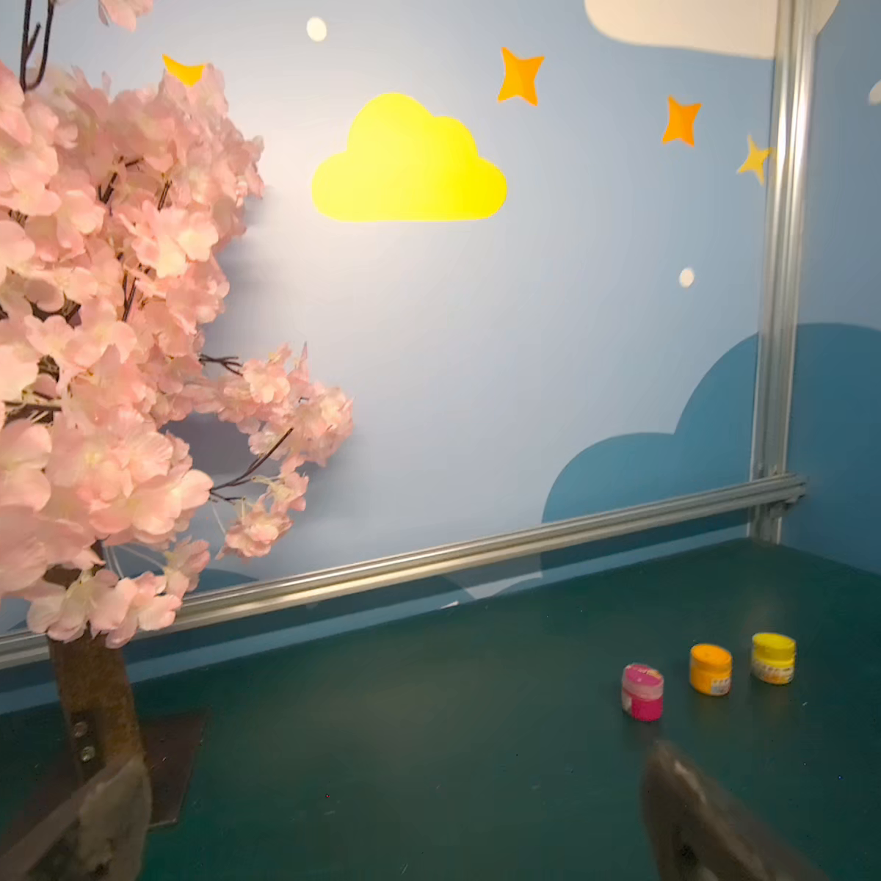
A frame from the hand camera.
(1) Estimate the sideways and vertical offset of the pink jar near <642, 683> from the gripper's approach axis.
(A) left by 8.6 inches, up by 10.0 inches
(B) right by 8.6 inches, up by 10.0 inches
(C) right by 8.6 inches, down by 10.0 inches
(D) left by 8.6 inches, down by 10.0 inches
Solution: (C) right by 8.6 inches, down by 10.0 inches
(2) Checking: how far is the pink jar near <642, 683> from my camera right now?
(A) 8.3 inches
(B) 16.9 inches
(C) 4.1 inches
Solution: (B) 16.9 inches
